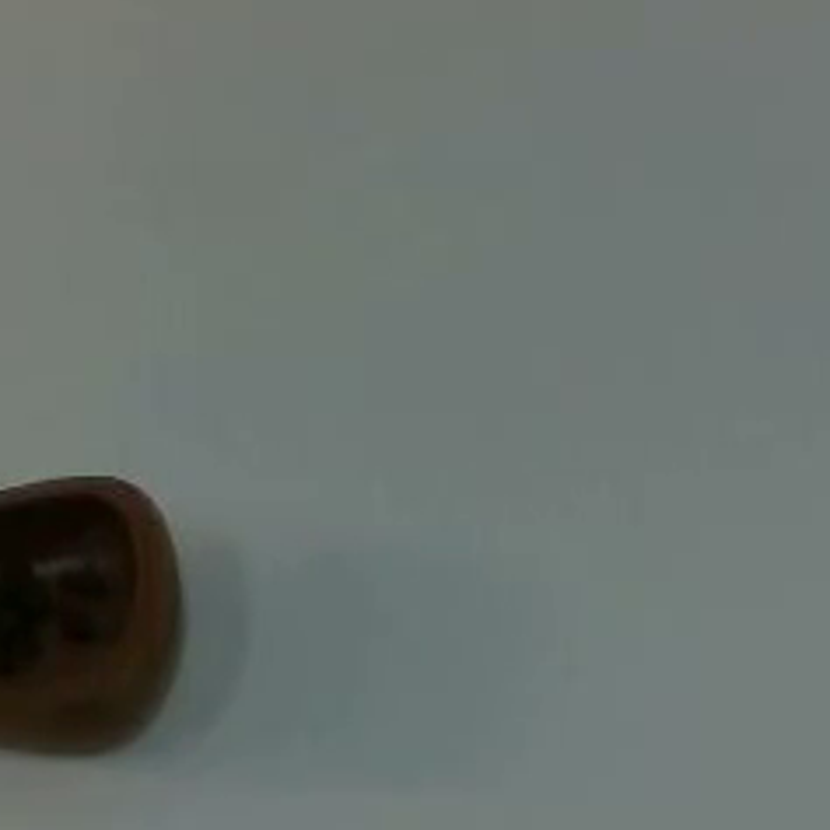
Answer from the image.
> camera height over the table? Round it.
38 cm.
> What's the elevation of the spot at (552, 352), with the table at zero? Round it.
0 cm.
